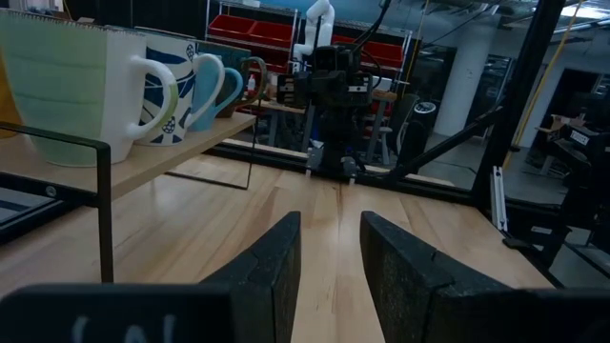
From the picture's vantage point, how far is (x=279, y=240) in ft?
0.266

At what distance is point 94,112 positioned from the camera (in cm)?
21.8

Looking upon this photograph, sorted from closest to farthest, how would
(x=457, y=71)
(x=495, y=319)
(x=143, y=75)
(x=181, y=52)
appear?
(x=495, y=319), (x=143, y=75), (x=181, y=52), (x=457, y=71)

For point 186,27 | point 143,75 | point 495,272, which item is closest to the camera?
point 143,75

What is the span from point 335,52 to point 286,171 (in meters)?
0.298

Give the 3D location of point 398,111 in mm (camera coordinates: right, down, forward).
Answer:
(747, -510, 2514)

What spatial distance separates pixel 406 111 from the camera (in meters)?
2.364

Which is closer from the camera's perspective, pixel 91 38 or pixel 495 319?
pixel 495 319

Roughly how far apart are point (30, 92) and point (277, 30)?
3.724 metres

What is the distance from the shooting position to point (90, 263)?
339 mm

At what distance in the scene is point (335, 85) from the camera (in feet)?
1.789

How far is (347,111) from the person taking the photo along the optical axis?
672 mm

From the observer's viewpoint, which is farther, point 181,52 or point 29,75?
point 181,52

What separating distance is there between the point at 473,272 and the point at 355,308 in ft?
1.028

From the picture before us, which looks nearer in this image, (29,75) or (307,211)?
(29,75)

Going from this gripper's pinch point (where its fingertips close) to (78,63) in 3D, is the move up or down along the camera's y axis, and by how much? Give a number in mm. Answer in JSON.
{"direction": "up", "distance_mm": 93}

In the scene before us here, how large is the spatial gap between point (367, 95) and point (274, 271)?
53.8cm

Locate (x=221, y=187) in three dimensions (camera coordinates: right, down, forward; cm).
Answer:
(-16.5, 2.5, 59.7)

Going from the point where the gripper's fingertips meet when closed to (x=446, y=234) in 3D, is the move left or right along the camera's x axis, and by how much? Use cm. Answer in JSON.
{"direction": "right", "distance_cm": 24.9}

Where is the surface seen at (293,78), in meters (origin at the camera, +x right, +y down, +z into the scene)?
(-0.027, -0.182, 0.587)

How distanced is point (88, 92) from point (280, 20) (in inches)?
154.90

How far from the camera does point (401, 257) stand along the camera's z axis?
71mm

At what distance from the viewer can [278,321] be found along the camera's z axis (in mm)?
67

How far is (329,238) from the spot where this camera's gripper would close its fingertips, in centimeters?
38.6

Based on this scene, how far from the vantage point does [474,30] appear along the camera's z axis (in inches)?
151.22

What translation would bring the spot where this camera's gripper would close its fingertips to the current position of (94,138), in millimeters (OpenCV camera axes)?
(-166, -45, 115)

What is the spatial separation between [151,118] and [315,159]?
0.506 meters
